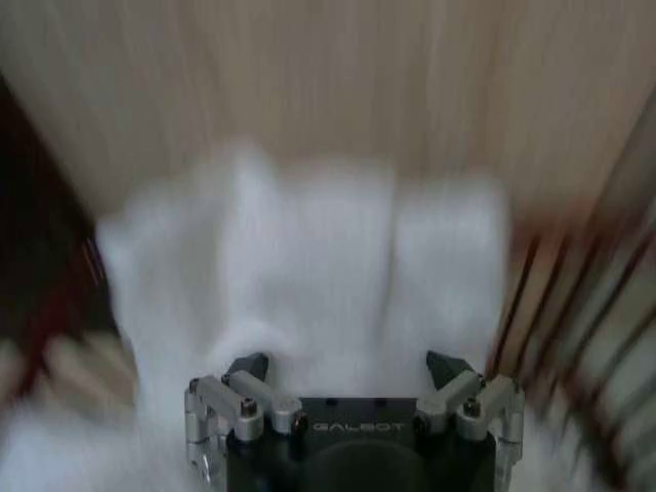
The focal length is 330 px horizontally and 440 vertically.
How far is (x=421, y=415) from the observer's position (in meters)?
0.13

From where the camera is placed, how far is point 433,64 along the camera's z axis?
230mm

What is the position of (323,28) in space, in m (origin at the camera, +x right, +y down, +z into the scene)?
(-0.004, -0.112, 0.220)

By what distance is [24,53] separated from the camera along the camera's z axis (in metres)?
0.22

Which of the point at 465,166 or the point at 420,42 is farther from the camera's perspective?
the point at 465,166

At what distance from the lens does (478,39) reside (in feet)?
0.73

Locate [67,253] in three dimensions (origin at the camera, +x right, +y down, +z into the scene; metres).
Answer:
(-0.239, 0.001, 0.300)

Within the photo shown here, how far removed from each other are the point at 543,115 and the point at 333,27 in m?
0.17

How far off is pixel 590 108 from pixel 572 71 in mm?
31

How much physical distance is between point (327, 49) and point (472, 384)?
7.12 inches

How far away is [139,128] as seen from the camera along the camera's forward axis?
253 mm

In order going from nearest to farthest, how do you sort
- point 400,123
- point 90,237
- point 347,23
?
point 347,23 < point 400,123 < point 90,237

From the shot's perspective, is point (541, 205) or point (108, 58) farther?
point (541, 205)

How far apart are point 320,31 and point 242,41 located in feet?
0.17

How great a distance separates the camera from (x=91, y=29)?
214 millimetres

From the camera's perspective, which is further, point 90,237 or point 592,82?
point 90,237

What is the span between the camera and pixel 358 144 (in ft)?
0.86

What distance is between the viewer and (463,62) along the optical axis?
230mm

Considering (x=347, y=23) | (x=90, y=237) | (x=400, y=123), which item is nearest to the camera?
(x=347, y=23)

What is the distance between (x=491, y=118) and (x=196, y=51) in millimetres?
217

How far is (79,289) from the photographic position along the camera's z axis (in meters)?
0.31

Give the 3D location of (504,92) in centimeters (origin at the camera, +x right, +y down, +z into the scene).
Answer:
(12.8, -8.8, 24.1)

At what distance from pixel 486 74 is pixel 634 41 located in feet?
0.31
